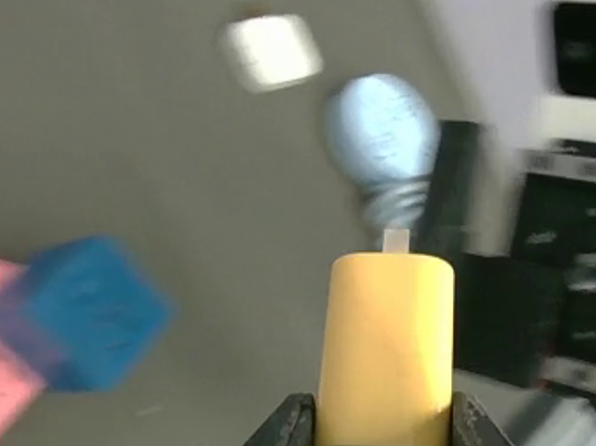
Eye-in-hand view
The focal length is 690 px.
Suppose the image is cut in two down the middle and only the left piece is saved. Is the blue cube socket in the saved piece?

Yes

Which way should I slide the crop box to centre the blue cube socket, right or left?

Left

